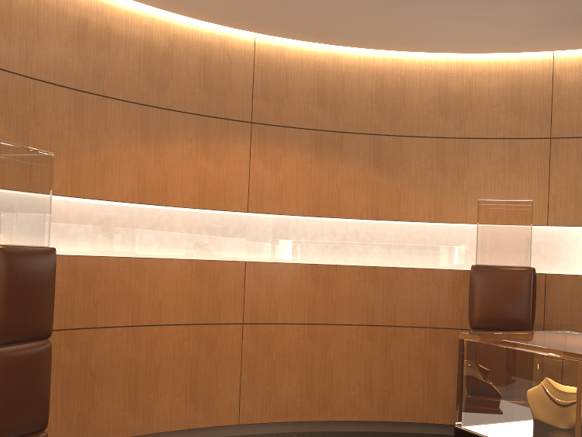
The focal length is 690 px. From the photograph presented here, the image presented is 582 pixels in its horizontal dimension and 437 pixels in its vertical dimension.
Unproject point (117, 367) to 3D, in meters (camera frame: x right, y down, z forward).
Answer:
(-1.28, 1.10, 5.08)

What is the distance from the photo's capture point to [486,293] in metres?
5.07

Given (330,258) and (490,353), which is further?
(330,258)

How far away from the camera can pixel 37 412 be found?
3.57 meters

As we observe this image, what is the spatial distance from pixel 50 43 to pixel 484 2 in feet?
9.74

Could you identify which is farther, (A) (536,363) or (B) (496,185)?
(B) (496,185)

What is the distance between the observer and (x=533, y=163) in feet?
19.1

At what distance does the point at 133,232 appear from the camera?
17.0 feet

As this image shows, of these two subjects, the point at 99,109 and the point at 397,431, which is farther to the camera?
the point at 397,431

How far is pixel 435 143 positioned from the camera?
19.7 feet

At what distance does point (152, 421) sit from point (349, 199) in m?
2.43

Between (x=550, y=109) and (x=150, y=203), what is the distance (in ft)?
11.2

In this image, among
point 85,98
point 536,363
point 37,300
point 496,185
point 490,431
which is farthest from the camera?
point 496,185

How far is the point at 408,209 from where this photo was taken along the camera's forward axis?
5.99 m

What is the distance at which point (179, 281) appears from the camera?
5.41m

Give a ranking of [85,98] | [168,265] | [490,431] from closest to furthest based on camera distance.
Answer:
1. [490,431]
2. [85,98]
3. [168,265]

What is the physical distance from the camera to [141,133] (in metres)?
5.25

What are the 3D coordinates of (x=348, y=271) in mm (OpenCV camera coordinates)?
(502, 458, 5934)

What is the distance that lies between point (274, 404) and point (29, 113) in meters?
2.96

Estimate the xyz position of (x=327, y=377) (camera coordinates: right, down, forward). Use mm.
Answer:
(310, 1368, 5857)

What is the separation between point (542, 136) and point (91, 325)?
3948mm

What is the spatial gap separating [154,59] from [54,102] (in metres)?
0.91

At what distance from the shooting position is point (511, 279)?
5015mm
